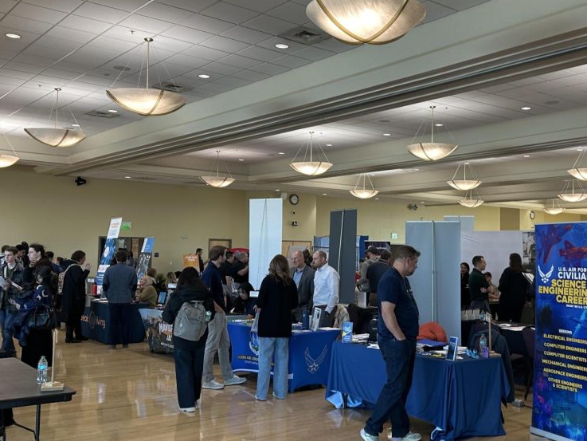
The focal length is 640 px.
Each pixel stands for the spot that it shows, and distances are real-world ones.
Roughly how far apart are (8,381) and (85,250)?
13870 mm

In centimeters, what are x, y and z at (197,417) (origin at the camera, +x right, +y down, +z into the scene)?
(-90, 186, 627)

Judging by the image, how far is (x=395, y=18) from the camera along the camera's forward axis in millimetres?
4446

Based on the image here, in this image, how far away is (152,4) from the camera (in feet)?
21.6

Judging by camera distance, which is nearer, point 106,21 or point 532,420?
point 532,420

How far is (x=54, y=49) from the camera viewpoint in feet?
27.1

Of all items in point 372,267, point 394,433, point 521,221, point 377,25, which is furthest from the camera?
point 521,221

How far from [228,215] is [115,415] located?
1411 cm

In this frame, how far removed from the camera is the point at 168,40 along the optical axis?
7713 millimetres

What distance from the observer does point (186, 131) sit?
1120 centimetres

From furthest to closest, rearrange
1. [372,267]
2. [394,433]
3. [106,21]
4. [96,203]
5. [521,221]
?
[521,221] > [96,203] > [372,267] > [106,21] > [394,433]

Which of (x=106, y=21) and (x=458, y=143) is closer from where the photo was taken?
(x=106, y=21)

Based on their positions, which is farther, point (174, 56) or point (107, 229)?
point (107, 229)

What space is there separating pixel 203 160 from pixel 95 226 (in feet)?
12.0

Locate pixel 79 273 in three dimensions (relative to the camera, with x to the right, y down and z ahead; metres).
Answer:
(-3.51, 0.88, 11.10)

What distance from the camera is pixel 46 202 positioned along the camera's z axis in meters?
17.2

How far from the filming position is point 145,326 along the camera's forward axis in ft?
36.3

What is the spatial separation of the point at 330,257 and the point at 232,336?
2.85m

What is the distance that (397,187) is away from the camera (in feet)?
61.5

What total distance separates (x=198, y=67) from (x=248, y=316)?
341 centimetres

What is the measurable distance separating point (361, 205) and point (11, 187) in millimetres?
11671

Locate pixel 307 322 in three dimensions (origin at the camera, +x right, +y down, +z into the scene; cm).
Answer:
(17, 119, 757)

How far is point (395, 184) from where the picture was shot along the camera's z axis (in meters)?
18.8
